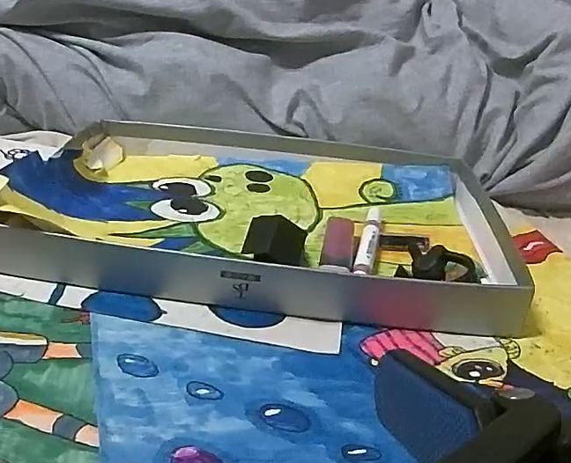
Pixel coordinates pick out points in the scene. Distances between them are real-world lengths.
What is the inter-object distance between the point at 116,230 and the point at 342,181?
8.78 inches

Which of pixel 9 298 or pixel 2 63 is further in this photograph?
pixel 2 63

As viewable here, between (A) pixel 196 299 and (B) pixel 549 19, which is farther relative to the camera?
(B) pixel 549 19

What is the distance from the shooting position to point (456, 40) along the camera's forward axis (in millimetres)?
662

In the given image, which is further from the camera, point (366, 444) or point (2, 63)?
point (2, 63)

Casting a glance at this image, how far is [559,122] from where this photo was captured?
59.9 cm

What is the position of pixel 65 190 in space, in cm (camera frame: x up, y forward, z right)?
(3.2, 50.2, -17.4)

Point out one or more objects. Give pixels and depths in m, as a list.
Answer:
- grey duvet (243,13): 0.639 m
- shallow silver metal tray (243,286): 0.393 m
- small black block (271,242): 0.427 m
- white marker (368,239): 0.477 m

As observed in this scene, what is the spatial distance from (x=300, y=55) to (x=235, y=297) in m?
0.34

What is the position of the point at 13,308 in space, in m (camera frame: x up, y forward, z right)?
(-0.048, 0.369, -0.161)

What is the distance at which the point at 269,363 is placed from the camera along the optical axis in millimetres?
357

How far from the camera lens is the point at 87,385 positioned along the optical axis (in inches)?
12.48

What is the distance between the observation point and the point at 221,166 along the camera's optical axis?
1.998ft

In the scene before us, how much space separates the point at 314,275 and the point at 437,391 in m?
0.27

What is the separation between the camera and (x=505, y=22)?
2.237ft

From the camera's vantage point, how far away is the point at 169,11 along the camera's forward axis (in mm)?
635

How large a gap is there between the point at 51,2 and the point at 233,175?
10.92 inches

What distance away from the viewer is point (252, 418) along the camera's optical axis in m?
0.31
